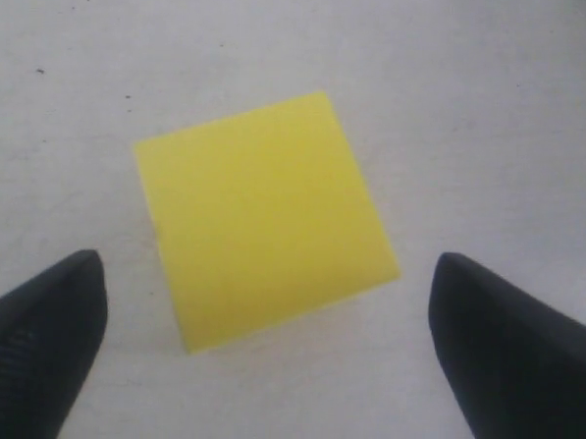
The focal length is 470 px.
(1) How much does the wrist need to advance for the fingertips to be even with the yellow cube? (in millimeters) Tell me briefly.
Solution: Around 12 mm to go.
(2) which way in the cam pic up or down so the jaws face the yellow cube
Answer in a sentence.
Solution: The gripper should go up.
